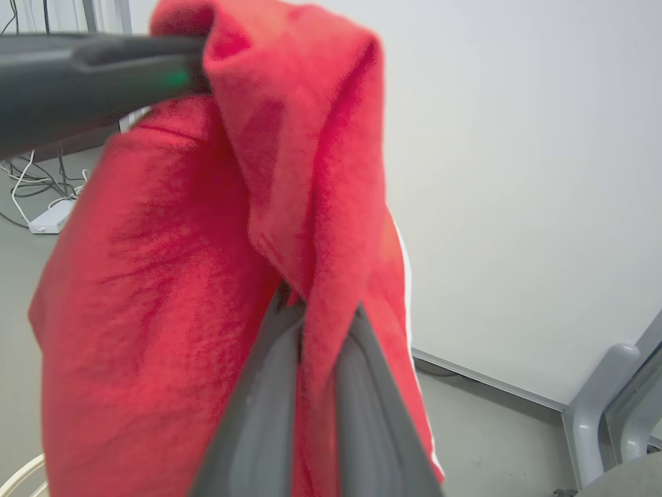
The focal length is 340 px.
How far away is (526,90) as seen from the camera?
0.424 metres

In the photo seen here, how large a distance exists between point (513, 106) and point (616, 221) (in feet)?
0.674

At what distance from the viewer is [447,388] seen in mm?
694

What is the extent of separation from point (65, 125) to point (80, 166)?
1.806 meters

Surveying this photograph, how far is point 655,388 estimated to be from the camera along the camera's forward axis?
516 mm

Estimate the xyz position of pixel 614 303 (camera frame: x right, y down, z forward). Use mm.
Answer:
(414, 80, 494)

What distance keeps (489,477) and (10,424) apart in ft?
2.629

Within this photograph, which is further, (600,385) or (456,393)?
(456,393)

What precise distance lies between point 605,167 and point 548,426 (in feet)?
1.638

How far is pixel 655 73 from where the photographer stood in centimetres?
36.8

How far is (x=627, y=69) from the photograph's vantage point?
1.234ft

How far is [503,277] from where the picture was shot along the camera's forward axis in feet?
1.775

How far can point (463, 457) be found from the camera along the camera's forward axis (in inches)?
22.68

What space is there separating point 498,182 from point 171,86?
1.642ft

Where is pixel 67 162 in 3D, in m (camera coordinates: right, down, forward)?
(-1.208, -0.393, 1.461)

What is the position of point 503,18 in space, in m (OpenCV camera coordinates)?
(0.208, -0.277, 0.400)

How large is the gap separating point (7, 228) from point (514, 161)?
4.561 ft

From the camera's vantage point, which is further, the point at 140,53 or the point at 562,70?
the point at 562,70

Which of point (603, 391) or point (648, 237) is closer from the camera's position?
point (648, 237)

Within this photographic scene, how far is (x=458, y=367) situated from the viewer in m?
0.652

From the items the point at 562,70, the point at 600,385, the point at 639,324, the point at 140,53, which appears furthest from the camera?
the point at 600,385

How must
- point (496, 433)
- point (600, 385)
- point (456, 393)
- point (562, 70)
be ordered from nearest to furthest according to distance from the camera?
point (562, 70) < point (600, 385) < point (496, 433) < point (456, 393)

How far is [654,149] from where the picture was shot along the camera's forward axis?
0.399 metres
